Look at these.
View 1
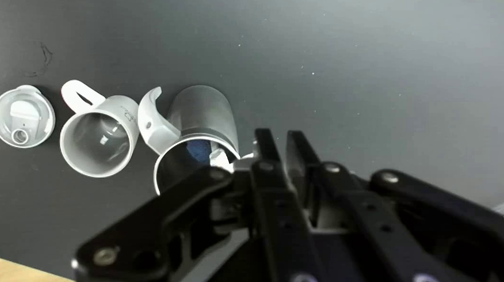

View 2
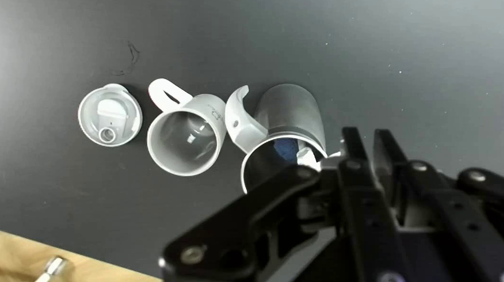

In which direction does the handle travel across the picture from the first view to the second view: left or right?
right
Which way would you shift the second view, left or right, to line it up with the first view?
left
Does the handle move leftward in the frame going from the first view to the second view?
no
